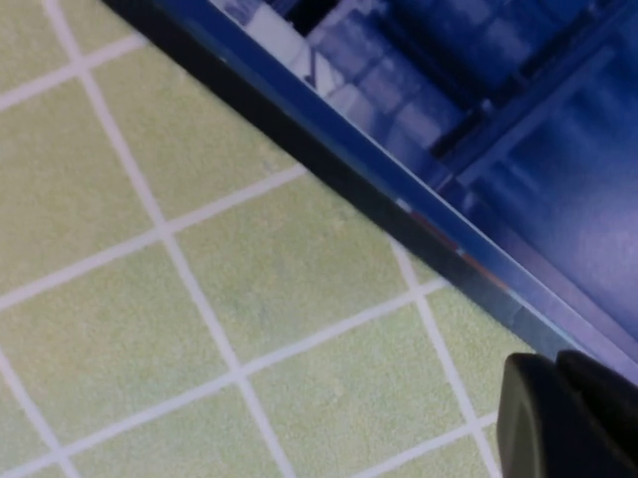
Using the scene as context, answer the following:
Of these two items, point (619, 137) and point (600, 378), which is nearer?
point (600, 378)

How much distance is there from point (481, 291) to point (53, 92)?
0.361 feet

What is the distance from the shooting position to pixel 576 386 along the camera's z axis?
96mm

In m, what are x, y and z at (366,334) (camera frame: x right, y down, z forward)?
(0.013, 0.022, 0.151)

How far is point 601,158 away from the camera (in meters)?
0.134

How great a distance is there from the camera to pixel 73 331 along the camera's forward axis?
15.2 centimetres

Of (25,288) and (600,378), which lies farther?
(25,288)

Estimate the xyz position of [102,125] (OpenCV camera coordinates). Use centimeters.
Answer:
(-5.0, -2.8, 14.1)

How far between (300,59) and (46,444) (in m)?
0.116

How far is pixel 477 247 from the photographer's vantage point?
141 millimetres

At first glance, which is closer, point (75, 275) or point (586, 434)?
point (586, 434)

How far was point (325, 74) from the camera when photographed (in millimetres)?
131

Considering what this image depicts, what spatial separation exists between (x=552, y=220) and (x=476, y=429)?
0.058 m

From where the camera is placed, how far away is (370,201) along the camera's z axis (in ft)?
0.459

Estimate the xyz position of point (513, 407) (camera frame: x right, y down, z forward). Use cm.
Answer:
(3.4, 2.8, 10.5)

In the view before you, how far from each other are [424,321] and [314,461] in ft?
0.154

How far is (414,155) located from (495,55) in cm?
2.7

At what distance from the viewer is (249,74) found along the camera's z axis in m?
0.133

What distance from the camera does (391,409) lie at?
155 mm

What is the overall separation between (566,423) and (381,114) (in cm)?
7.5

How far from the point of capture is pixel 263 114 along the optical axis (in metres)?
0.136
